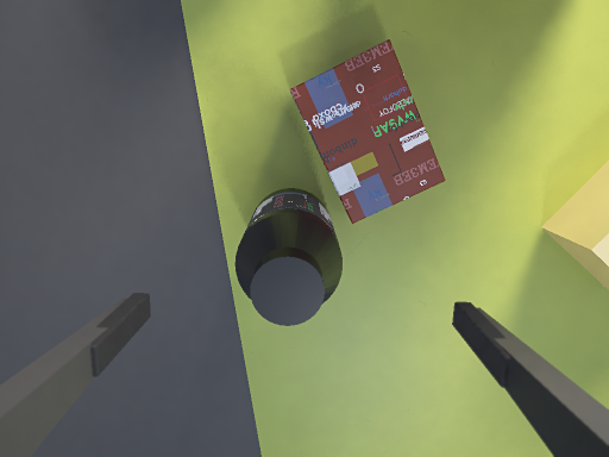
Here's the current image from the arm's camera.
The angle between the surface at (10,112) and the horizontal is 0 deg.
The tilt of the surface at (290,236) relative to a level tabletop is 58 deg.
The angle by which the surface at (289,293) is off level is 0 deg.
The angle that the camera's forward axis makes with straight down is 15 deg.
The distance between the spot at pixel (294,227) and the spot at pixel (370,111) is 3.3 in.
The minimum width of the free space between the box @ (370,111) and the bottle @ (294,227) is 0.4 in.
